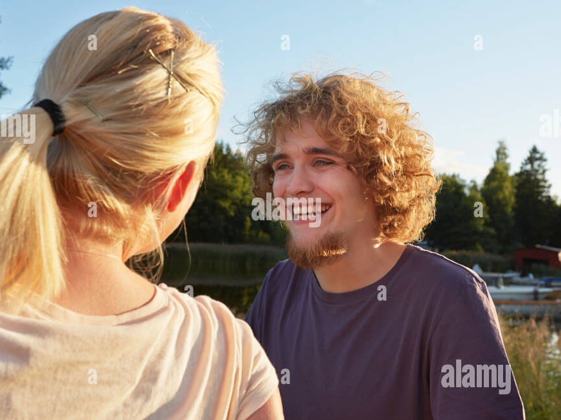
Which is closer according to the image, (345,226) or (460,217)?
(345,226)

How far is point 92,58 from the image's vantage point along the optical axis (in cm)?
130

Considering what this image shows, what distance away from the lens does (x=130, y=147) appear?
127 centimetres

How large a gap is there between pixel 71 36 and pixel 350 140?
1.59 metres

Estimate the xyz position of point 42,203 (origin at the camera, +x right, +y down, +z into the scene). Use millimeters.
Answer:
(-450, -11, 1208)

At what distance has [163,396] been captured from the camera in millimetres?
1203

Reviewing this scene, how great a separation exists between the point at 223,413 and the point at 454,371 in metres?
0.96

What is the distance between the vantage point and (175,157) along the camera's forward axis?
1.31 meters

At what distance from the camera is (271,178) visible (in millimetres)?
3170

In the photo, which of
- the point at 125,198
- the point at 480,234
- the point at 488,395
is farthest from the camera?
the point at 480,234

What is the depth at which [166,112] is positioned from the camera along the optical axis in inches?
50.8

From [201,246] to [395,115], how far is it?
7.64 m

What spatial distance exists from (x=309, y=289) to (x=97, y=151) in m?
1.46

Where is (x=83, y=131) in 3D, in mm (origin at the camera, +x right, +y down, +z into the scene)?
(-393, -155, 1278)

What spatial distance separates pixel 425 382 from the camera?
2063 mm

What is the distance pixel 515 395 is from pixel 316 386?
27.2 inches

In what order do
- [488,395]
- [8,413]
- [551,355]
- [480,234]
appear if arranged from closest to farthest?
[8,413], [488,395], [551,355], [480,234]

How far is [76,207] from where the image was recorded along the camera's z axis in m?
1.31

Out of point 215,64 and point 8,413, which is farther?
point 215,64

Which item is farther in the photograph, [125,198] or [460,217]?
[460,217]

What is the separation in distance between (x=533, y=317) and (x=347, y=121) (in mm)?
6125

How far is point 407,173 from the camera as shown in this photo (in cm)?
299

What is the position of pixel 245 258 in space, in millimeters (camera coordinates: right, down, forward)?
(-548, 761, 9918)
